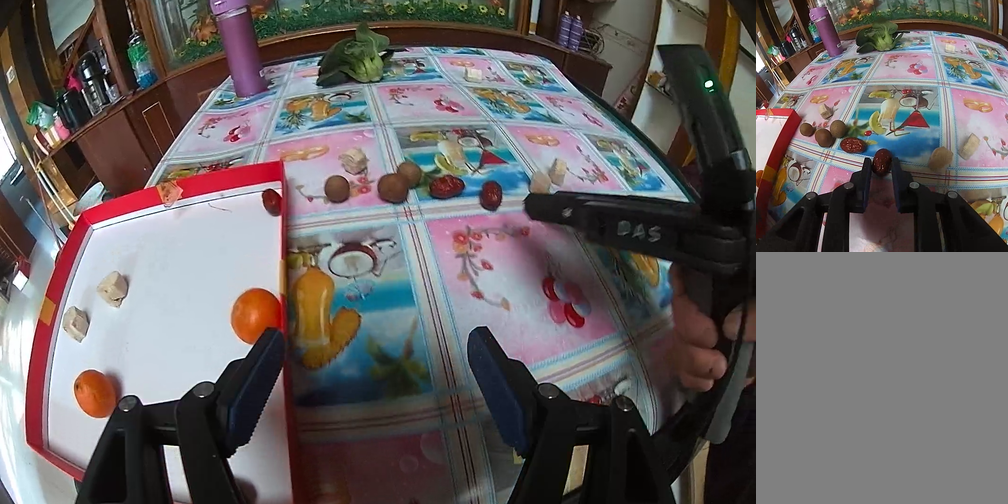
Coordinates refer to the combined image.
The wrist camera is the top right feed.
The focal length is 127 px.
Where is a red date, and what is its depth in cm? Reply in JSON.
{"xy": [881, 162], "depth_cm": 11.9}
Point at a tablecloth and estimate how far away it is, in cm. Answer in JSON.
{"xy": [985, 123], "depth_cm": 13.0}
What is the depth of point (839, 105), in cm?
20.5
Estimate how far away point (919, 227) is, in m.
0.045
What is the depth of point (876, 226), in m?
0.094
